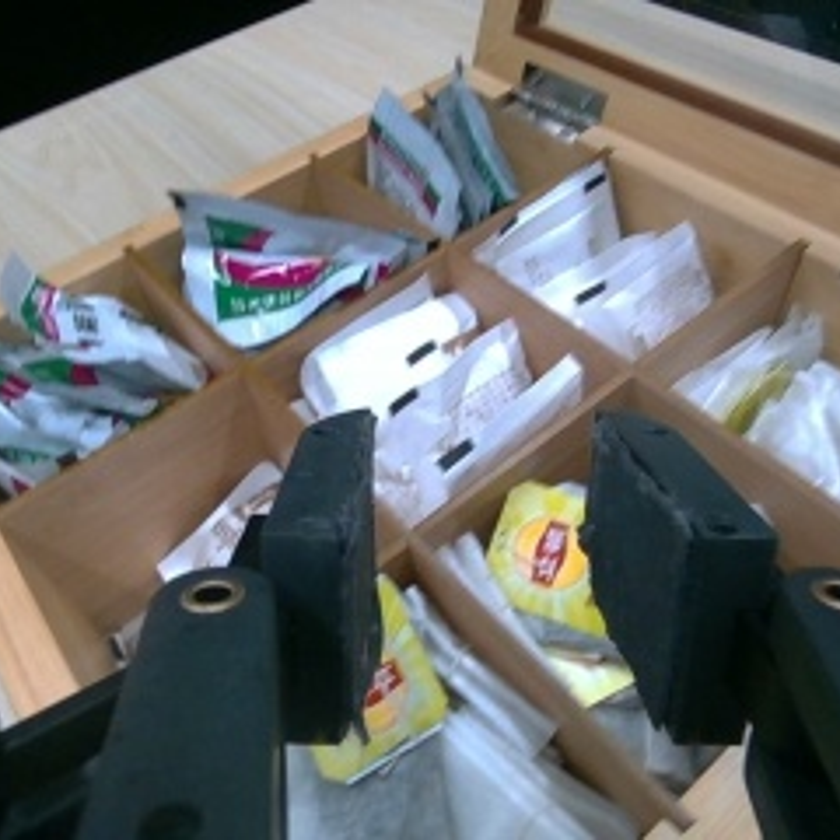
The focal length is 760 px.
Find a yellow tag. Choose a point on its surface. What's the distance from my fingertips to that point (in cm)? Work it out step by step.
Where the fingertips would meet: pixel (475, 463), depth ≈ 11.2 cm
Yellow tag: pixel (537, 558), depth ≈ 16.7 cm
Forward = object depth - fingertip depth = 16.7 - 11.2 = 5.5 cm
Right of the fingertips ≈ 1.8 cm
Down from the fingertips ≈ 2.4 cm
Total distance = sqrt(forward^2 + right^2 + down^2) = sqrt(5.5^2 + 1.8^2 + 2.4^2) = 6.3 cm
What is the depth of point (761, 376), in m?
0.197
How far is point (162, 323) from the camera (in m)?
0.233
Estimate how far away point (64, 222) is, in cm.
38.0
